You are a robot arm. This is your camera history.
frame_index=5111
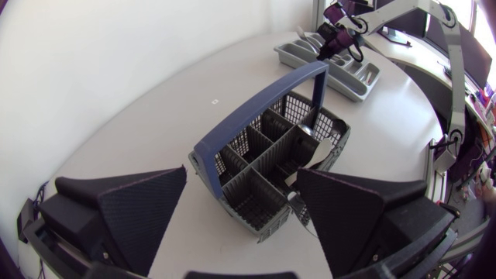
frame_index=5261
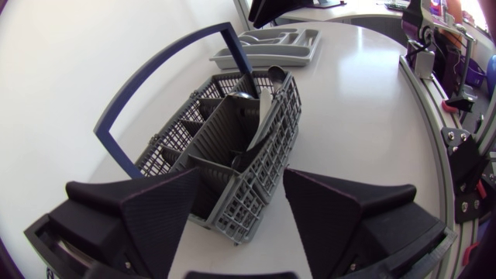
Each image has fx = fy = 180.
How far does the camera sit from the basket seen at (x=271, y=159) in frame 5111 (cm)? 26.4 cm
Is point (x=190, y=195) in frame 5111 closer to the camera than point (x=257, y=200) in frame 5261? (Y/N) N
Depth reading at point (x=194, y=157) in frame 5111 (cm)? 24.6 cm
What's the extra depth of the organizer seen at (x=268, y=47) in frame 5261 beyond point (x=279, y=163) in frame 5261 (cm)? 31.4 cm
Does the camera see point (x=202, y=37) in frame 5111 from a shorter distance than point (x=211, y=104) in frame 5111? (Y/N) N
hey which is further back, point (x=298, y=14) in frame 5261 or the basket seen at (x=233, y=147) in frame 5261 Point (x=298, y=14) in frame 5261
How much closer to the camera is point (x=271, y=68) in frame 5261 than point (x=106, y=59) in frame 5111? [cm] 19.2 cm
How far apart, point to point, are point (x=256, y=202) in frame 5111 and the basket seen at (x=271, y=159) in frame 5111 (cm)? 9.3 cm
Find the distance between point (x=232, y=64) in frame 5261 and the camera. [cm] 57.4 cm
